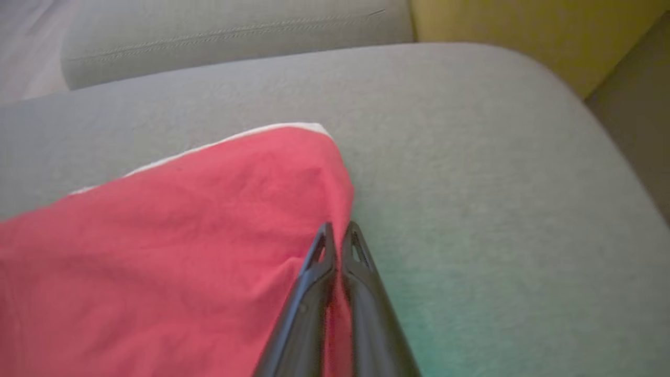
Not the pixel distance, the real one: how far is the surface at [120, 17] from the surface at [595, 220], in cm? Just the number.
Answer:
61.6
Does the camera see the surface at [505, 283] from a shorter distance than the surface at [120, 17]? (yes/no)
Answer:
Yes
Is the surface at [595, 220] more in the foreground than the surface at [617, 319]? (yes/no)
Answer:
No
Which one is farther, camera-wise: the surface at [524, 38] or the surface at [419, 252]?
Answer:
surface at [524, 38]
How far does the surface at [590, 301] sit from the surface at [505, 283], in cm? Just the number.
Answer:
4.6
Quick one: depth of the surface at [590, 301], in cm? Just the number.
Answer:
13.2
How far is the surface at [524, 38] located from the surface at [617, 319], in cm? Just the number.
Answer:
35.7
